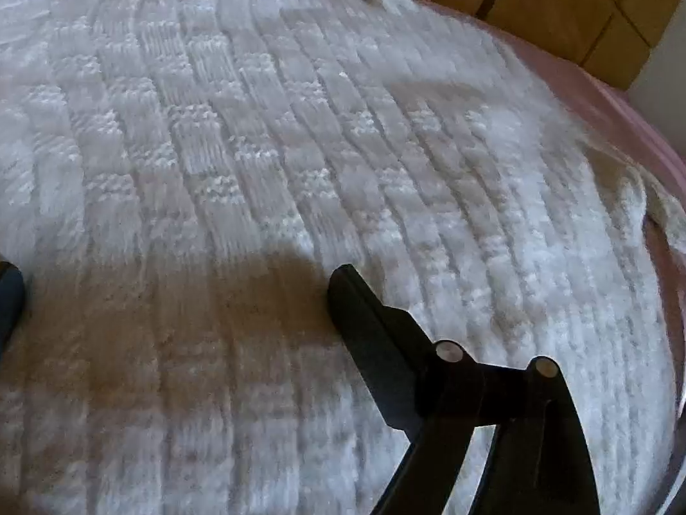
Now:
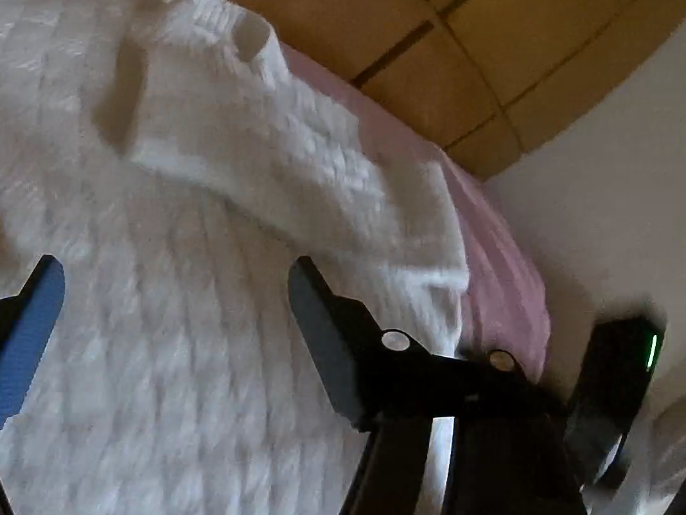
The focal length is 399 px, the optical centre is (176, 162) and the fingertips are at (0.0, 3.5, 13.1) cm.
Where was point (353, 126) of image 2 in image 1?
[490, 44]
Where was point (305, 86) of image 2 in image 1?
[433, 13]
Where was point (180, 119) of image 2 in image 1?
[315, 61]
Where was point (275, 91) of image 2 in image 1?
[405, 20]
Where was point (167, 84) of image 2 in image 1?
[301, 27]
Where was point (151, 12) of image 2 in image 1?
out of view
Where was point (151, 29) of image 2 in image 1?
out of view
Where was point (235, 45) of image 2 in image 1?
out of view
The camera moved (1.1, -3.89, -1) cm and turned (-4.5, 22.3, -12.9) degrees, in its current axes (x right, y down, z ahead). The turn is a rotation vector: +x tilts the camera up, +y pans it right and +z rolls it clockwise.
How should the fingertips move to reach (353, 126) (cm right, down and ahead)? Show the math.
Match in image 1: (490, 44)
Lens distortion: too large to triangulate
Depth by eye ≈ 33.3 cm
Right of the camera ≈ 15.9 cm
Down from the camera ≈ -3.3 cm
From the fingertips = (right, down, depth) - fingertips = (15.9, -3.3, 33.3) - (0.0, 3.5, 13.1) = (15.9, -6.8, 20.2) cm
If I closed now, would that point be between the fingertips? no
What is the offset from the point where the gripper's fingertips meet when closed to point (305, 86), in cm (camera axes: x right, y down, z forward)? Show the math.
Match in image 1: (433, 13)
Lens distortion: too large to triangulate
Depth by eye ≈ 31.6 cm
Right of the camera ≈ 10.7 cm
Down from the camera ≈ -6.3 cm
From the fingertips = (right, down, depth) - fingertips = (10.7, -6.3, 31.6) - (0.0, 3.5, 13.1) = (10.7, -9.8, 18.5) cm
If I closed now, would that point be between the fingertips? no
